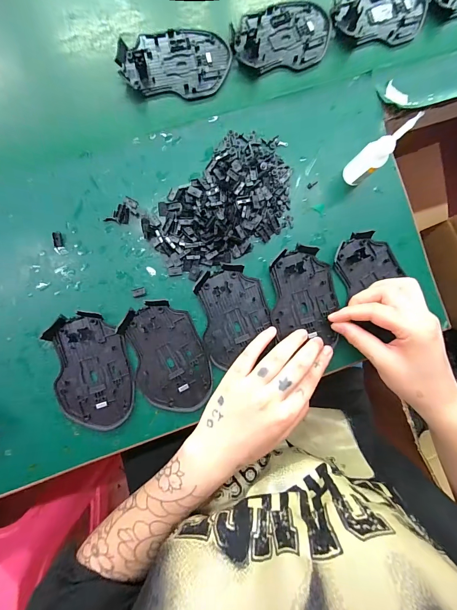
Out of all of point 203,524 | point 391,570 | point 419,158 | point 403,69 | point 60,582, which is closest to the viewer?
point 391,570

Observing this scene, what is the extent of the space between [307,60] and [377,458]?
457 mm

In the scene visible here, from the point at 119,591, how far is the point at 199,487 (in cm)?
11.7

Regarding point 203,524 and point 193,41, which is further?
point 193,41

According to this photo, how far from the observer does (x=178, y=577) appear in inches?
8.07

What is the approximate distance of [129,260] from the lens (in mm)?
298

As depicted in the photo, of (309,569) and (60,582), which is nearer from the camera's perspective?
(309,569)

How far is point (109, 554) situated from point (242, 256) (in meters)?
0.33

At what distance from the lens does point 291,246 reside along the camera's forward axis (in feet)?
1.02

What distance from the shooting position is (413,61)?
0.33 m

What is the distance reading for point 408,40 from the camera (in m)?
0.33

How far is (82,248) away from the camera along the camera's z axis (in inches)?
11.58

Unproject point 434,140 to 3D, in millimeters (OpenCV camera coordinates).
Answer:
(863, -690, 1210)

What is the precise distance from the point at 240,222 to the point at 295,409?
18.9 cm

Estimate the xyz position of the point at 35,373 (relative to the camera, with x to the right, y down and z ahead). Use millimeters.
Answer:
(-191, 68, 287)

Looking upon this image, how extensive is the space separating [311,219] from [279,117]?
0.382 feet

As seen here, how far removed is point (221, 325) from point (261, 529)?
17.7 centimetres

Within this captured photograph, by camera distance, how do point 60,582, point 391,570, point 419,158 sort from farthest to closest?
1. point 419,158
2. point 60,582
3. point 391,570

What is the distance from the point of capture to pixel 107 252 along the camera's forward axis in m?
0.30

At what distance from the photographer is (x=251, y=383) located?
26.9cm

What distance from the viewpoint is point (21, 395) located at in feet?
0.94

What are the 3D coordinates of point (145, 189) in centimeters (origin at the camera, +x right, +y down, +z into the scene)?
(-8.5, -11.9, 29.7)

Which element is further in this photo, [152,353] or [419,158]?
[419,158]
